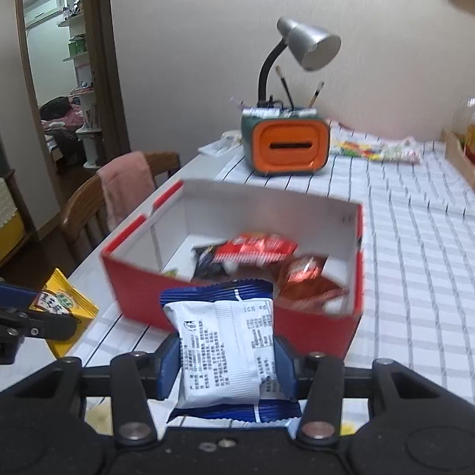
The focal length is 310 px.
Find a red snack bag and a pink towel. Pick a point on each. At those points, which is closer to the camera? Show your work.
Red snack bag: at (254, 248), depth ~ 40.8 cm
Pink towel: at (126, 178), depth ~ 77.8 cm
Compare the depths: 40.8 < 77.8
Answer: red snack bag
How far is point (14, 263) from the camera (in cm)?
172.3
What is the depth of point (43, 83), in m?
2.671
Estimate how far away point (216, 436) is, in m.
0.056
